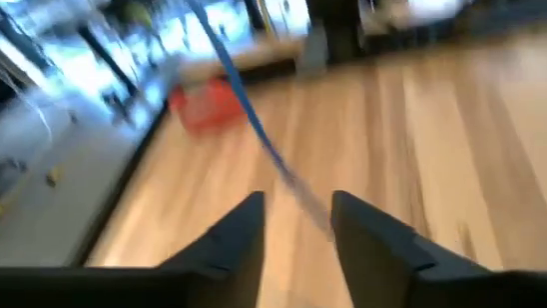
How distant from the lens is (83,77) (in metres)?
3.785

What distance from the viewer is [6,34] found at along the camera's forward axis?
3.578 m

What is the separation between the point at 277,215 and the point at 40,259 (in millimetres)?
2141

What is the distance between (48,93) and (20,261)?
2678 mm

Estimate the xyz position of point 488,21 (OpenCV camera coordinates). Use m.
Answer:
(0.294, -0.181, 0.443)

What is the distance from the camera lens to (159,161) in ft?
1.845

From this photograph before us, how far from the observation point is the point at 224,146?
51.9 cm

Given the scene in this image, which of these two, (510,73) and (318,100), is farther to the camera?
(318,100)

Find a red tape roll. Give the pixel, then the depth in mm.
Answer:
(206,107), 516 mm

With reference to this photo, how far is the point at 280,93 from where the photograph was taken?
1.830ft

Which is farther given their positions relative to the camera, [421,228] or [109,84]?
[109,84]

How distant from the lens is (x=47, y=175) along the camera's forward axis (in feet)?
8.526

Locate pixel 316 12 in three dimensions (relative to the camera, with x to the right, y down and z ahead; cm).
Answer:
(6.2, -20.1, 46.0)

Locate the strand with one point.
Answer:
[243, 100]

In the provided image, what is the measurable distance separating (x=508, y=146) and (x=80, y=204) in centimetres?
239.7

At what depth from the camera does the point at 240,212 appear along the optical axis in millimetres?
87

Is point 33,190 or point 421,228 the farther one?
point 33,190

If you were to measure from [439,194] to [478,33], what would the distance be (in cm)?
25.4

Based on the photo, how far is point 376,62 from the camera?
1.664ft
